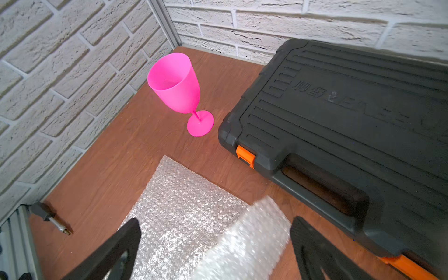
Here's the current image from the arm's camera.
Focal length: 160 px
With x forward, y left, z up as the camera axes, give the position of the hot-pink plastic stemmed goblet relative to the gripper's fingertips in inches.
(9.1, 3.6, 6.7)
